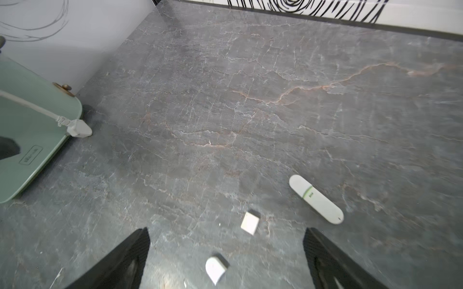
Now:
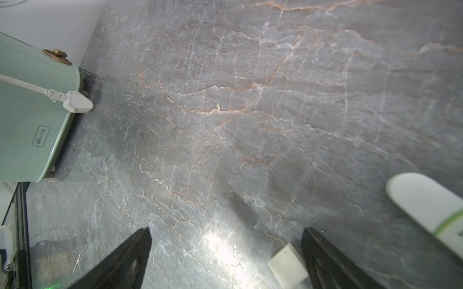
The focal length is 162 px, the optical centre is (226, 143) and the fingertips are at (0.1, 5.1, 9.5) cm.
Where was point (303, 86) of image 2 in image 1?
[256, 136]
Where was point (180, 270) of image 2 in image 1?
[179, 250]
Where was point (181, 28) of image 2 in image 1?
[184, 91]
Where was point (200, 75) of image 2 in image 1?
[197, 122]
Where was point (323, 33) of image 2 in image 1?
[264, 113]
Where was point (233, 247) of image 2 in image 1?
[218, 224]
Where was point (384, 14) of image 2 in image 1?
[287, 111]
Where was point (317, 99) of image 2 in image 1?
[262, 143]
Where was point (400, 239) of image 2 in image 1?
[294, 204]
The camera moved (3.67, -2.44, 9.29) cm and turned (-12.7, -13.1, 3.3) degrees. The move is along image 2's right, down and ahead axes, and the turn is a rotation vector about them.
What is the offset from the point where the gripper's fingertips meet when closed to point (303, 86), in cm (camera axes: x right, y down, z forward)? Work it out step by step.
In image 1: (256, 136)
Lens distortion: small
With the camera's turn undone = (256, 136) rotated by (12.7, 13.1, -3.3) degrees = (297, 94)
Shift in y = 94 − 86 = 8 px, too small to triangulate
Estimated depth ≈ 11.3 cm
Right of the camera ≈ 5.4 cm
Down from the camera ≈ -3.7 cm
Offset = (right, down, depth) − fingertips = (5.4, -3.7, 11.3) − (0.1, 5.1, 9.5) = (5.3, -8.8, 1.8) cm
Between the fingers? no
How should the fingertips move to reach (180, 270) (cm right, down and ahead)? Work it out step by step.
In image 1: (179, 250)
Lens distortion: small
With the camera's turn undone = (179, 250) rotated by (12.7, 13.1, -3.3) degrees = (225, 203)
Shift in y = 203 − 270 = -67 px
Pixels from centre = 203 − 143 = 60 px
Depth = (focal length × move down − pixels from centre × move ahead) ÷ shift = (162 × (-2.44) − 60 × 9.29) ÷ (-67) = (-395.28 − 557.4) ÷ (-67) = -952.68 ÷ (-67) = 14.2 cm
Right of the camera ≈ -4.1 cm
Down from the camera ≈ 10.4 cm
Offset = (right, down, depth) − fingertips = (-4.1, 10.4, 14.2) − (0.1, 5.1, 9.5) = (-4.2, 5.3, 4.7) cm
Between the fingers? no
